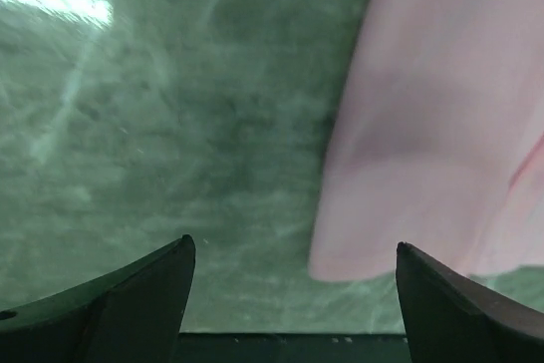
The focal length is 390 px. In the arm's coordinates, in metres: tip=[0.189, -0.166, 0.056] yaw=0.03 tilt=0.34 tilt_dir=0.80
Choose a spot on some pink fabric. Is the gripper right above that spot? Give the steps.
Pink fabric: at (480, 146)
Going straight down, the gripper lands at: (272, 178)
Offset right in the picture ≈ 0.110 m
Offset up in the picture ≈ 0.007 m
Picture right, in the arm's axes = (cos(yaw), sin(yaw)) = (cos(0.03), sin(0.03)) = (1.000, 0.030)
Picture up, in the arm's axes = (-sin(yaw), cos(yaw)) = (-0.030, 1.000)
Move = offset right × picture right + offset up × picture up = 0.110 × (1.000, 0.030) + 0.007 × (-0.030, 1.000) = (0.110, 0.010) m
New position = tip + move = (0.189, -0.166) + (0.110, 0.010) = (0.299, -0.156) m
Length of the move = √(0.110² + 0.010²) = 0.110 m
Lined up (within 0.02 m)? 0.110 ≥ 0.02, so no
